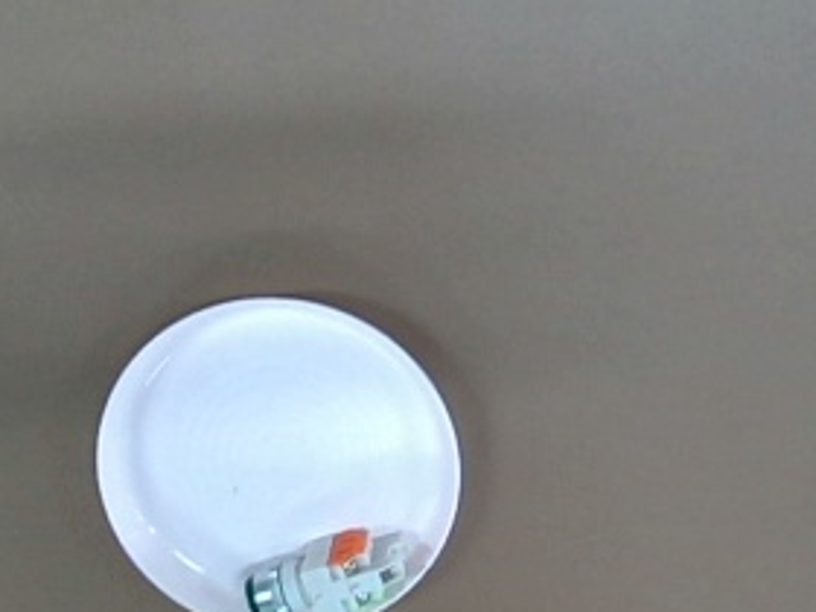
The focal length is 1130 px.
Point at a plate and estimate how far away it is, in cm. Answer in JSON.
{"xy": [269, 426], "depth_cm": 58.1}
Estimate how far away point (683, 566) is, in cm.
60.5
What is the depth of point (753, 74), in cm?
53.2
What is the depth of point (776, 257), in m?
0.557
